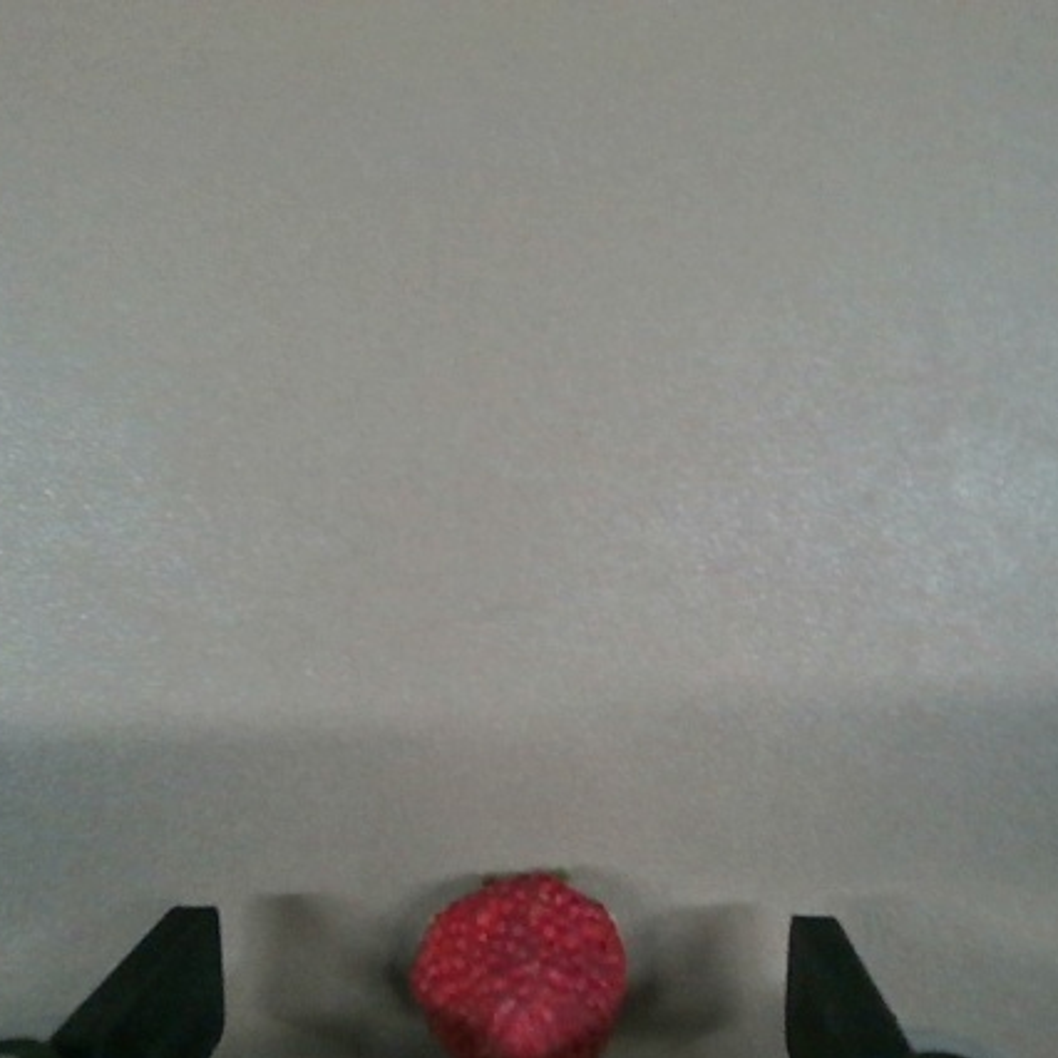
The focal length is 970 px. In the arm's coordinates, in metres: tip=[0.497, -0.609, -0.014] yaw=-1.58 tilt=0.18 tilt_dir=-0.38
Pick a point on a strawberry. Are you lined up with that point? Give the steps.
Strawberry: at (517, 977)
Going straight down, the gripper lands at: (506, 970)
Offset right in the image ≈ 0.002 m
Offset up in the image ≈ 0.007 m
Image right, in the arm's axes = (cos(yaw), sin(yaw)) = (cos(-1.58), sin(-1.58)) = (-0.009, -1.000)
Image up, in the arm's axes = (-sin(yaw), cos(yaw)) = (1.000, -0.009)
Move = offset right · image right + offset up · image up = 0.002 · (-0.009, -1.000) + 0.007 · (1.000, -0.009) = (0.007, -0.002) m
Target = tip + move = (0.497, -0.609) + (0.007, -0.002) = (0.504, -0.611) m
Distance to move = √(0.007² + (-0.002)²) = 0.007 m
Lined up (within 0.02 m)? 0.007 < 0.02, so yes
